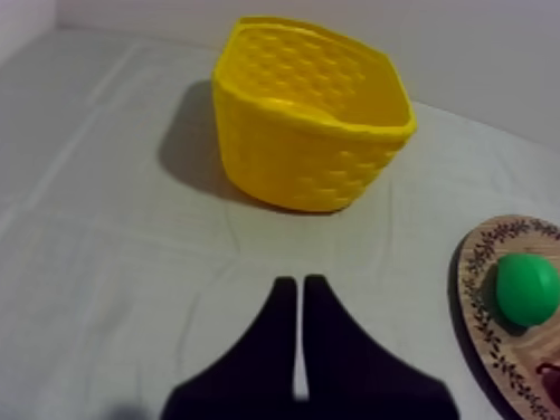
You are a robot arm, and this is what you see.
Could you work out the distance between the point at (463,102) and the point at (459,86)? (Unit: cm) They're about 3.1 cm apart.
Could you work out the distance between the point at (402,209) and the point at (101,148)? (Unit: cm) They're about 33.6 cm apart.
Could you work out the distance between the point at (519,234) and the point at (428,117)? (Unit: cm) They're about 27.8 cm apart.
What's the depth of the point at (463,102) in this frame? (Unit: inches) 26.7 in from the camera.
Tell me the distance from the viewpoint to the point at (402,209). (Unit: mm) 467 mm from the camera.
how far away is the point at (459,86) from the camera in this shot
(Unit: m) The depth is 0.659 m.
